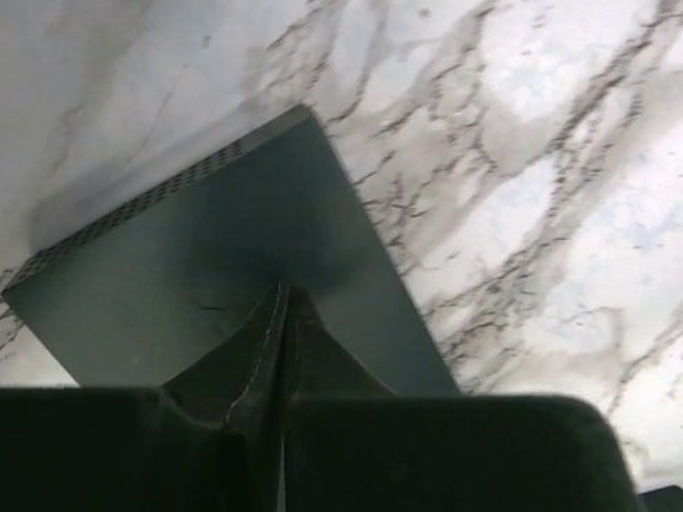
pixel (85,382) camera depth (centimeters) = 15.8
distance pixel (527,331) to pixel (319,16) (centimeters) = 13.8
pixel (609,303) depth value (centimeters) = 21.6
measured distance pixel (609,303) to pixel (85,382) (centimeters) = 18.9
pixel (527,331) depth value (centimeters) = 21.4
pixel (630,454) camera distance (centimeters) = 25.1
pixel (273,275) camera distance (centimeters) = 15.7
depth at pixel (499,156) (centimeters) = 18.4
